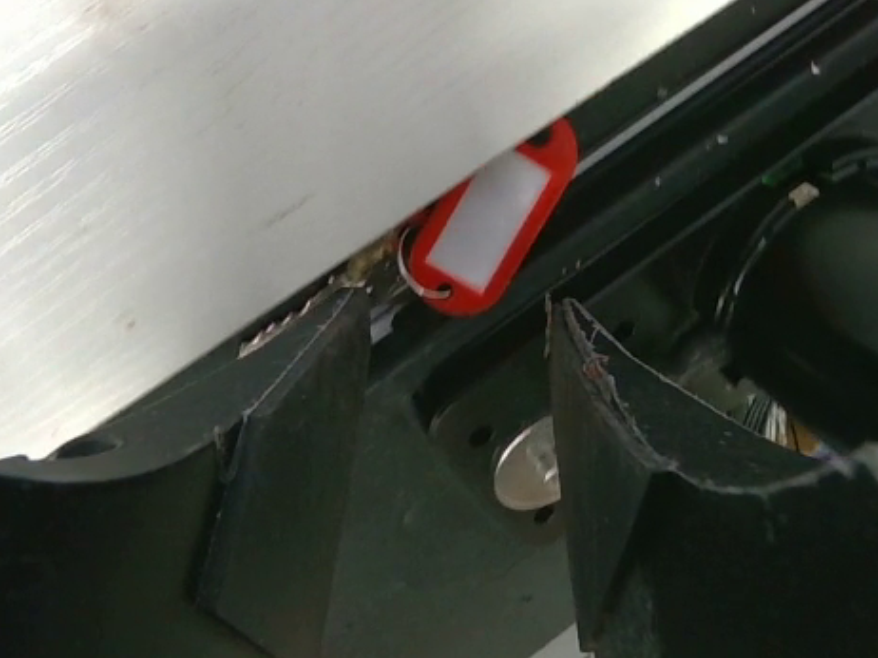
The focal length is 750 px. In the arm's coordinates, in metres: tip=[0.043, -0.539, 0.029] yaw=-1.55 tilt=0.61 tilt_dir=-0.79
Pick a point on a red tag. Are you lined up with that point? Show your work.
Red tag: pixel (474, 242)
Spot straight below the gripper: (437, 284)
Error right in the image ≈ 0.008 m
Error up in the image ≈ 0.009 m
Image right, in the arm's axes = (cos(yaw), sin(yaw)) = (cos(-1.55), sin(-1.55)) = (0.021, -1.000)
Image up, in the arm's axes = (-sin(yaw), cos(yaw)) = (1.000, 0.021)
Move = error right × image right + error up × image up = 0.008 × (0.021, -1.000) + 0.009 × (1.000, 0.021) = (0.009, -0.008) m
Goal = tip + move = (0.043, -0.539) + (0.009, -0.008) = (0.052, -0.547) m
Length of the move = √(0.009² + (-0.008)²) = 0.012 m
Lined up (within 0.02 m)? 0.012 < 0.02, so yes
